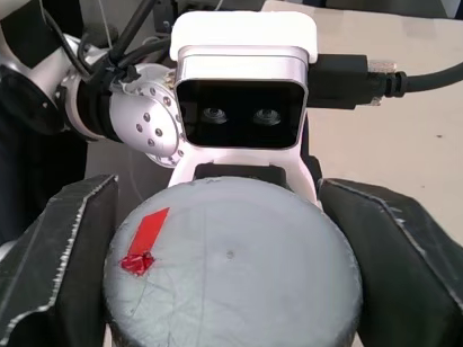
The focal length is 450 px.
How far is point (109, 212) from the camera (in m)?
0.09
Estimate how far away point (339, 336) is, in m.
0.07
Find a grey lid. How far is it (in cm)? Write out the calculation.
Position in the image: (247, 296)
Edges: (105, 279), (359, 279)
Size in pixels = 359 - 105 = 254 px
Physical size ≈ 4.4 cm
Depth = focal length × physical size / size in pixels = 450 × 4.4 / 254 = 7.8 cm
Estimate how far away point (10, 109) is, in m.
0.35
